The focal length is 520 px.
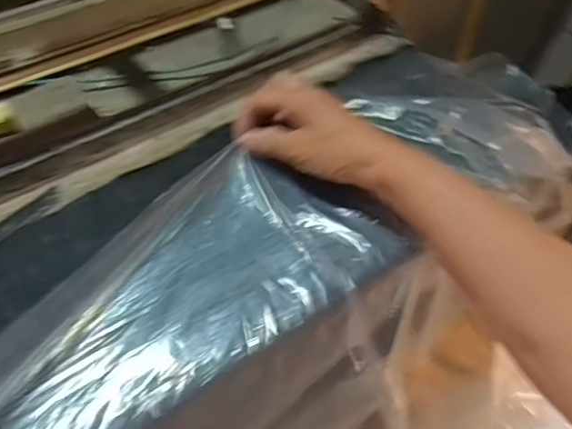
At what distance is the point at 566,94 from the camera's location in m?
1.112

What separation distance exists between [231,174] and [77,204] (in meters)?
0.127

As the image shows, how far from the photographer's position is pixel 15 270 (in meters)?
0.366

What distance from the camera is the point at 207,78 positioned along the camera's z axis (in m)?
0.501

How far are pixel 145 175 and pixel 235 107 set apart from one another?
105 millimetres

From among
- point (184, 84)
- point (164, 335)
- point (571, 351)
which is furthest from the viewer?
point (184, 84)

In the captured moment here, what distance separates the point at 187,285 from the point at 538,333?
22.6 cm

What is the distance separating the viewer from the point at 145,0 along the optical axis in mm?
390

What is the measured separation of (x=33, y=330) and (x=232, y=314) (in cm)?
13.6

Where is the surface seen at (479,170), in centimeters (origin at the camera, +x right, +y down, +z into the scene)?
(16.4, -3.8, 45.6)

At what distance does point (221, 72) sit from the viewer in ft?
1.665

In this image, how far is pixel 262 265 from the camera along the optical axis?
1.263 ft

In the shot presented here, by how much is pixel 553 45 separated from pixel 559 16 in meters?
0.074

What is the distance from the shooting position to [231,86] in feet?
1.591

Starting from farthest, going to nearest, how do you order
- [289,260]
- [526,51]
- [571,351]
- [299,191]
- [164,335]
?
[526,51]
[299,191]
[289,260]
[164,335]
[571,351]

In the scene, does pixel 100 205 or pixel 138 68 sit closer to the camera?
pixel 100 205

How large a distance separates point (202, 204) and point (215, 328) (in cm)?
10.7

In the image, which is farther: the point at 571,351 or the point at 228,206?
the point at 228,206

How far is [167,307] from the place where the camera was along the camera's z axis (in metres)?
0.360

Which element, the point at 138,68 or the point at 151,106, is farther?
the point at 138,68

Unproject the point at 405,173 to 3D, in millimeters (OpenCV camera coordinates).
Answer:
(82, -29, 370)

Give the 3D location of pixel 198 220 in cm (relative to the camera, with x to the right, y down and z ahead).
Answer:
(-6.9, 0.5, 40.4)

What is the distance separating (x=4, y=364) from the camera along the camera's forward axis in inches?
12.60
